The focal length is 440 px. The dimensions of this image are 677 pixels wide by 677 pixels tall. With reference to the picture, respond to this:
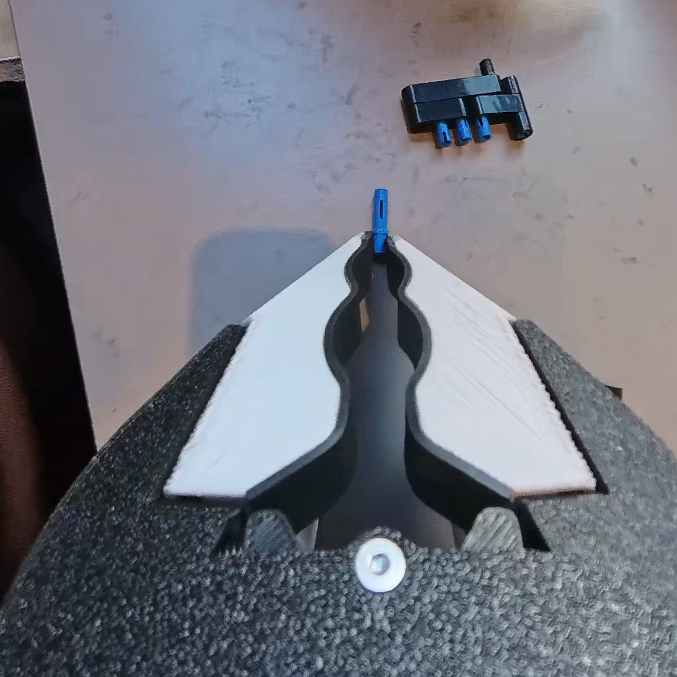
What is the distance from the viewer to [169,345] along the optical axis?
0.146 m

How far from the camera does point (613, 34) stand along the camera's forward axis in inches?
6.47

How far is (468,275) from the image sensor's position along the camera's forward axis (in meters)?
0.152

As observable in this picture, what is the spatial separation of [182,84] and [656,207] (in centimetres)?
18.8

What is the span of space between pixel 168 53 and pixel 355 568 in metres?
0.179

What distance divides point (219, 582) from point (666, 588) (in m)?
0.053

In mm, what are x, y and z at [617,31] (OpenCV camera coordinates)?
(122, -135, 164)

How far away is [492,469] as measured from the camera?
0.067 metres

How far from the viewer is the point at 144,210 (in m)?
0.151

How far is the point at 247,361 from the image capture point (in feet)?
0.295

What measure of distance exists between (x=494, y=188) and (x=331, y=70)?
0.078 m

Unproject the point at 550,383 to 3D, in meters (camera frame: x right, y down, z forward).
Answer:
(0.040, 0.008, 0.079)

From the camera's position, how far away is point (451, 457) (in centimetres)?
7.0

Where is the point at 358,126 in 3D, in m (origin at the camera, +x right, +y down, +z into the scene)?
(0.008, -0.081, 0.156)

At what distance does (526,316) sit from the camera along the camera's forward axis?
0.493 feet

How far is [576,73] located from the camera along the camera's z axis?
16.2 centimetres
